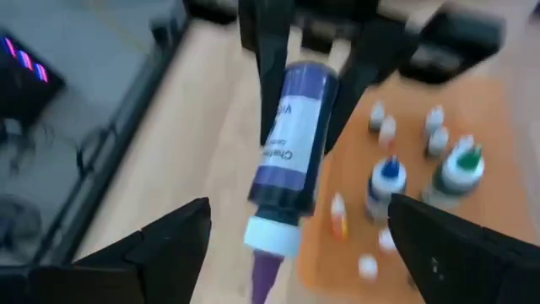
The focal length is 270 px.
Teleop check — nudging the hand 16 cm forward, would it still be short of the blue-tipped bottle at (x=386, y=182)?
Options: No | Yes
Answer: No
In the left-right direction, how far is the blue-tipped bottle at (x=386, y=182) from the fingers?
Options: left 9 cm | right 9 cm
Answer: right 9 cm
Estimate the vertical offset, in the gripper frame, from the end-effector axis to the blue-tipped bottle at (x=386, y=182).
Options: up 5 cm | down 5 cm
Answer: down 5 cm
